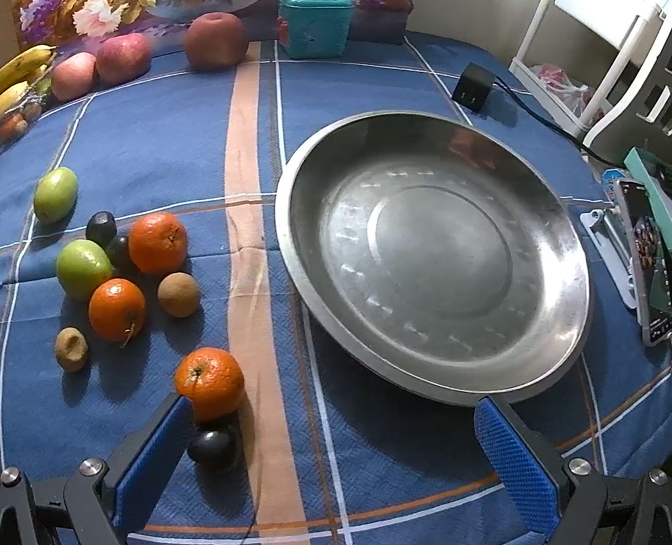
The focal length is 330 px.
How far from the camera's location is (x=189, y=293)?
6.83 inches

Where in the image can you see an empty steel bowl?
(434, 253)

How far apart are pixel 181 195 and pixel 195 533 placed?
0.223m

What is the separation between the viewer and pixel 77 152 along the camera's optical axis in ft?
0.803

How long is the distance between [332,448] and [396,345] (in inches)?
2.77

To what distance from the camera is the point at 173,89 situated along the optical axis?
29.5 centimetres

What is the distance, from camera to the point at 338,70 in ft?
1.103

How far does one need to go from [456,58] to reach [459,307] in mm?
432

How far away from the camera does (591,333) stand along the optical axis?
212mm

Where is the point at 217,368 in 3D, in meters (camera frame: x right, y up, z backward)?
(-0.057, -0.045, -0.147)

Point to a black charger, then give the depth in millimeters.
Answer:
(472, 87), 312 millimeters

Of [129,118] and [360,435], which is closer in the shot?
[360,435]

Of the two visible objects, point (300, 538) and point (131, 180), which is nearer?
point (300, 538)

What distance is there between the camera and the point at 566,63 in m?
0.483

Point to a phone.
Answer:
[649, 259]

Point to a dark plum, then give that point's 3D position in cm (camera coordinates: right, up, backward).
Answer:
[214, 449], at (-5.8, -8.3, -13.4)

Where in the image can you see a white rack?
[658,65]

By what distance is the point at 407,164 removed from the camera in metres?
0.265

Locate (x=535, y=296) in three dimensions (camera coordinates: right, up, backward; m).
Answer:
(0.151, -0.015, -0.219)

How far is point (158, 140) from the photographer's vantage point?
252mm

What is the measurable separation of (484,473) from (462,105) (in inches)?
14.55
